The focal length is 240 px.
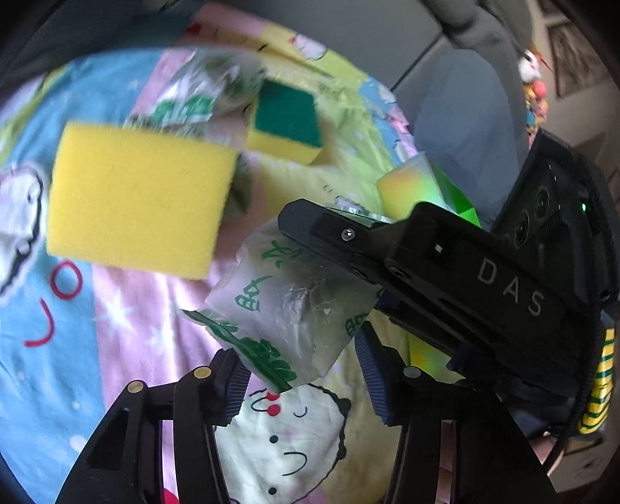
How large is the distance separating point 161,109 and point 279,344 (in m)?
0.183

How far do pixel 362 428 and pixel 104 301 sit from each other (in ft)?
0.644

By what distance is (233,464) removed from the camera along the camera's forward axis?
96 millimetres

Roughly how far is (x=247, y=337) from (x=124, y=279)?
7.7 centimetres

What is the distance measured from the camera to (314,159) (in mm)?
222

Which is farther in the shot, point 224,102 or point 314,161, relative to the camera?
point 314,161

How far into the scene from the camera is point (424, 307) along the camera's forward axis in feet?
0.231

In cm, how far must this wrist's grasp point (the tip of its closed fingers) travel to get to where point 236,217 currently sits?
7.6

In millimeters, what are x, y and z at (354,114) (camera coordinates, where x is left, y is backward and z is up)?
(-75, -324, 242)

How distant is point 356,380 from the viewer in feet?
0.536

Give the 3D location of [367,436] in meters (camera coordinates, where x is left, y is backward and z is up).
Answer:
(-0.049, -0.153, -0.139)

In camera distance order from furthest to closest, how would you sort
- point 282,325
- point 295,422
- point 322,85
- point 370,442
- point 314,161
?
point 322,85 → point 314,161 → point 370,442 → point 295,422 → point 282,325

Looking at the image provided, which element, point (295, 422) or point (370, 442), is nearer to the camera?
point (295, 422)

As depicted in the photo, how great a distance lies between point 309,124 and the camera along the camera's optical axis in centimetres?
18.8

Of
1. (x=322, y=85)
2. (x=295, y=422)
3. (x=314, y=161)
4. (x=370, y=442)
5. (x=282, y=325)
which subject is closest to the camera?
(x=282, y=325)

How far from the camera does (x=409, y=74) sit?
41.6 cm

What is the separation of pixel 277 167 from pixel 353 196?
0.287 feet

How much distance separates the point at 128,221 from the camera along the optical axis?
0.079 metres

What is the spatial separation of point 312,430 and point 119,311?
13.7 cm

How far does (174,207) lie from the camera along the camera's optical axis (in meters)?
0.087

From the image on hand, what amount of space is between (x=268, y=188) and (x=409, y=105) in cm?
56.8

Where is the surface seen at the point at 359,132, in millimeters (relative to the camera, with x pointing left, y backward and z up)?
(-76, -308, 197)

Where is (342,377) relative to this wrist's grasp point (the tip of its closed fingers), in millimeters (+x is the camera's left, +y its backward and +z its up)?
(-26, -28, -46)

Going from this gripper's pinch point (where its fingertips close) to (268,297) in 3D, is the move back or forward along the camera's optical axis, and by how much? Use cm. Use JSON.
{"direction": "back", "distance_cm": 3.1}

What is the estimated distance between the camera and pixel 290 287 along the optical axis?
0.100m

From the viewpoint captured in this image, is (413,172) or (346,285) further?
(413,172)

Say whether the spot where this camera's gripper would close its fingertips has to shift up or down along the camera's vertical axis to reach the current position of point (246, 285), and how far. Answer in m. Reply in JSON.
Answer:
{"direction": "up", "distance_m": 0.026}
